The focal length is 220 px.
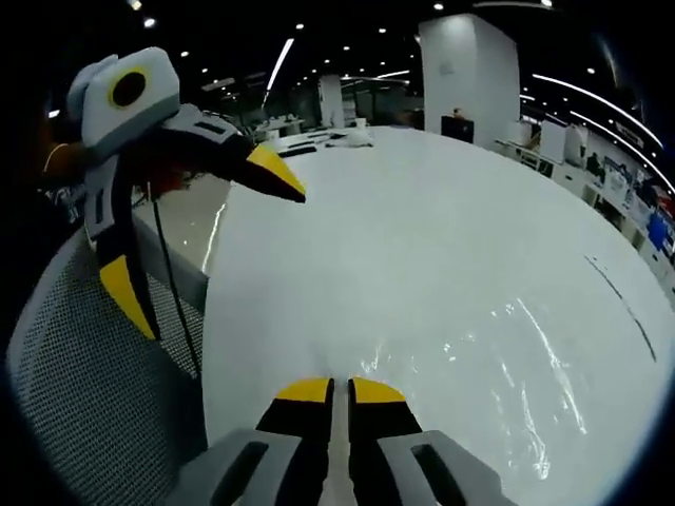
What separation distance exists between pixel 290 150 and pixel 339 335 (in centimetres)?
85.6

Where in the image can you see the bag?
[517, 390]

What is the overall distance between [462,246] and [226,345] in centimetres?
28.9

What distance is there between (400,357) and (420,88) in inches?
135.47

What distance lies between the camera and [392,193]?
15.12 inches

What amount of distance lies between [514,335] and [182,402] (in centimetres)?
29.6

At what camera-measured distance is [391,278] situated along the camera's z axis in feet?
0.727

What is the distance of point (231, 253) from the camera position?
10.95 inches

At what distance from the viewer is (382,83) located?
3.893 metres

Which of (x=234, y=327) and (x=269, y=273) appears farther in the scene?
(x=269, y=273)

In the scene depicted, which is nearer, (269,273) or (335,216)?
(269,273)

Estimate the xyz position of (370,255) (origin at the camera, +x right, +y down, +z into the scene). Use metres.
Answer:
(0.036, -0.015, 0.252)

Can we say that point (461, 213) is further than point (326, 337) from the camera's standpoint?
Yes

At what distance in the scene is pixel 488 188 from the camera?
41.7cm

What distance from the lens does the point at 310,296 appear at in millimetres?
212

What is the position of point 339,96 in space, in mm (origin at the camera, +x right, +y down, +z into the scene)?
(5, -4344, 4359)

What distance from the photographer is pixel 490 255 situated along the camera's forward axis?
0.237m

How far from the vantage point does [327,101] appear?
444.5 cm
